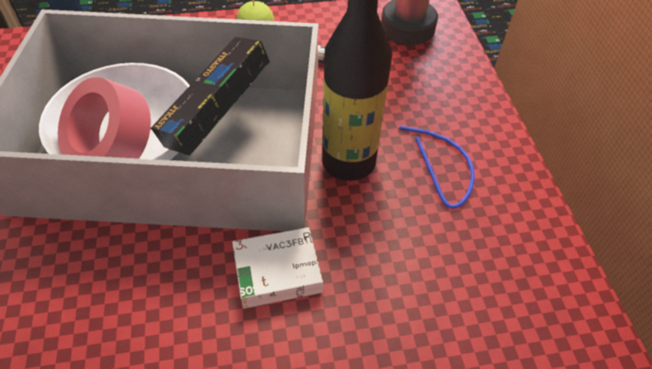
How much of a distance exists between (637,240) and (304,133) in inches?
21.25

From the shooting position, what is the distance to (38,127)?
736 mm

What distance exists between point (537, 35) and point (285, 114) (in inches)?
20.73

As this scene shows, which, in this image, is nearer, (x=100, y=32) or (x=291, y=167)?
(x=291, y=167)

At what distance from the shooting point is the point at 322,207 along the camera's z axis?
69.9 cm

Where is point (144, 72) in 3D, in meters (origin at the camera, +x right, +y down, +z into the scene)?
(-0.257, -0.158, 0.766)

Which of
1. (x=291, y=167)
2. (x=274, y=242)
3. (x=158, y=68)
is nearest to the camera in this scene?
(x=291, y=167)

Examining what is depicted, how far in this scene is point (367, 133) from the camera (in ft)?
2.15

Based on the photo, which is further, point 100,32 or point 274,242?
point 100,32

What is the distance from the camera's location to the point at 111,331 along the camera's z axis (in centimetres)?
59.2

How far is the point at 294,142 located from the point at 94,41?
321 millimetres

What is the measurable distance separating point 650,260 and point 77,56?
886 mm

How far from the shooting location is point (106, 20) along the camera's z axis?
0.74 m

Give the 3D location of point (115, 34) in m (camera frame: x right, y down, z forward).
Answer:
(-0.296, -0.211, 0.760)

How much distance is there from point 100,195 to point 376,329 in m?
0.35

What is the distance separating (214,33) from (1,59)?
1.231ft

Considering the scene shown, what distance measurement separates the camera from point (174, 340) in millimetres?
588

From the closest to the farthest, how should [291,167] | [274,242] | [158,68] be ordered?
[291,167] → [274,242] → [158,68]

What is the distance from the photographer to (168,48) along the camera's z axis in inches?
30.50

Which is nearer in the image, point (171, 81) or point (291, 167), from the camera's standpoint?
point (291, 167)

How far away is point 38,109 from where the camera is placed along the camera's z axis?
0.73 metres

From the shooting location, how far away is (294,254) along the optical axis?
62.5 cm

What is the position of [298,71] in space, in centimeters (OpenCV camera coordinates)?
(-4.0, -16.6, 79.8)
